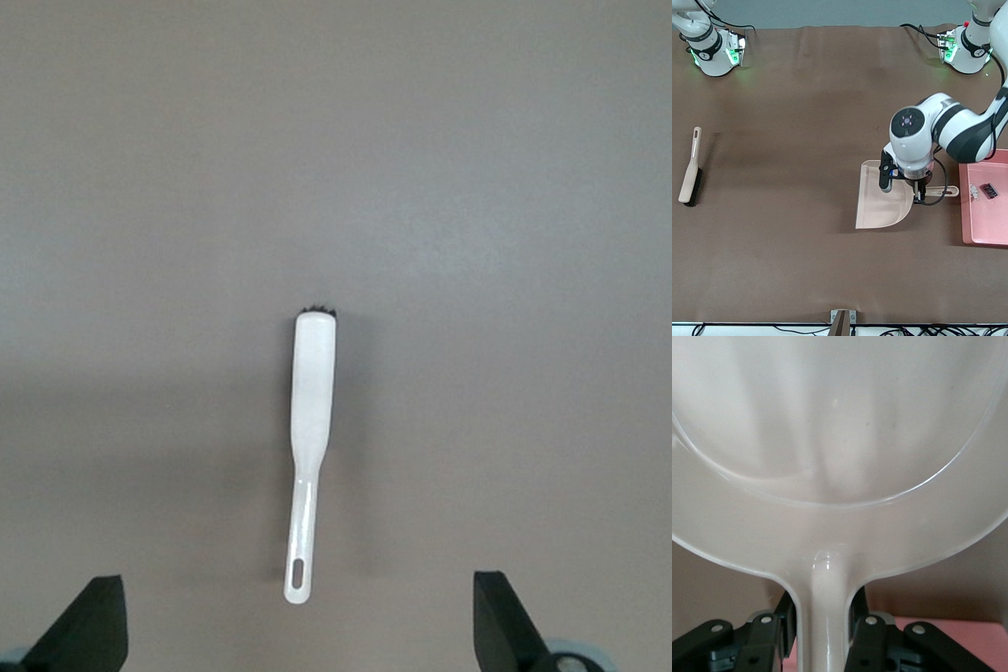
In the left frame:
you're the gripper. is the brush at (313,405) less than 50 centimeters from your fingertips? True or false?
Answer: true
